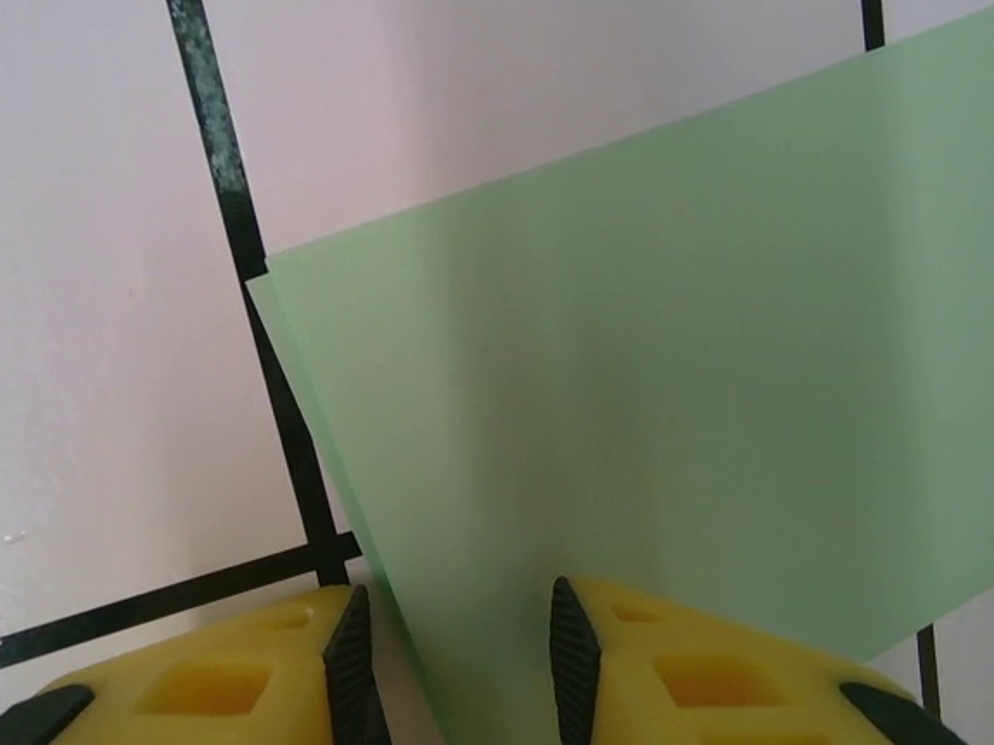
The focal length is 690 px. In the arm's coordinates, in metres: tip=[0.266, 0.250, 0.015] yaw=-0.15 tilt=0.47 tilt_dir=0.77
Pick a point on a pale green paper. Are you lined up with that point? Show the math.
Pale green paper: pixel (683, 360)
Spot straight below the gripper: (451, 603)
Gap right in the image ≈ 0.036 m
Gap up in the image ≈ 0.034 m
Image right, in the arm's axes = (cos(yaw), sin(yaw)) = (cos(-0.15), sin(-0.15)) = (0.989, -0.149)
Image up, in the arm's axes = (-sin(yaw), cos(yaw)) = (0.149, 0.989)
Move = gap right * image right + gap up * image up = 0.036 * (0.989, -0.149) + 0.034 * (0.149, 0.989) = (0.041, 0.028) m
New position = tip + move = (0.266, 0.250) + (0.041, 0.028) = (0.307, 0.278) m
Length of the move = sqrt(0.041^2 + 0.028^2) = 0.050 m
Lined up (within 0.02 m)? 0.050 >= 0.02, so no
